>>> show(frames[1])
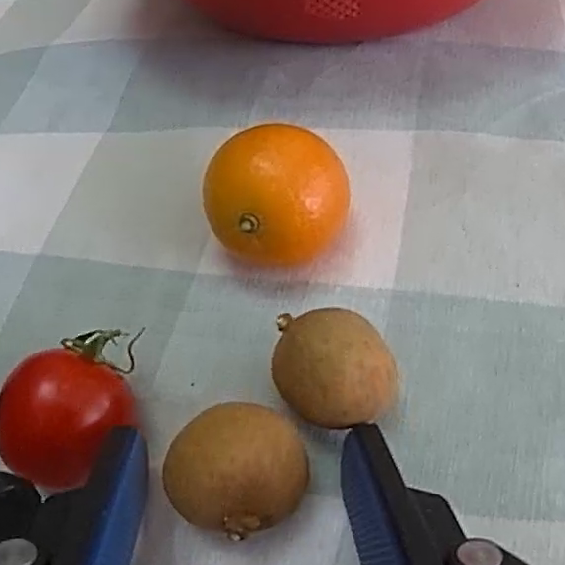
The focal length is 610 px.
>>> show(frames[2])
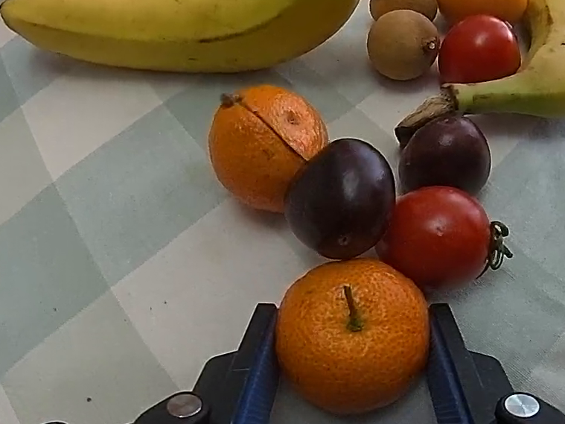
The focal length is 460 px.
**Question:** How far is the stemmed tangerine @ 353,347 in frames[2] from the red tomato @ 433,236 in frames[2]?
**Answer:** around 3.6 centimeters

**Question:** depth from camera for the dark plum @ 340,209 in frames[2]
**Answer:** around 10.6 centimeters

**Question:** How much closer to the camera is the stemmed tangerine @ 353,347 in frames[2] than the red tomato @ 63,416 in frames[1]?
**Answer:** 2.1 centimeters

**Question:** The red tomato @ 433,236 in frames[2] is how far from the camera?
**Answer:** around 11.8 centimeters

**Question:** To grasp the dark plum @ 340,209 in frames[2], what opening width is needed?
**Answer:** around 2.9 centimeters

